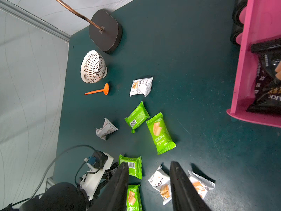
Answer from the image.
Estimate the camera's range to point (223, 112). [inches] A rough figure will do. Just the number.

10

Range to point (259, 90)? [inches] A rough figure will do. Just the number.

6

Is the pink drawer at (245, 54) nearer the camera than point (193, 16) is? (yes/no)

yes

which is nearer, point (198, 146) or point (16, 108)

point (198, 146)

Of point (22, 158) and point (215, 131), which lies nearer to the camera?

point (215, 131)

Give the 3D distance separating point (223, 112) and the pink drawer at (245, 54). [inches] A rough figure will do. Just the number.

5

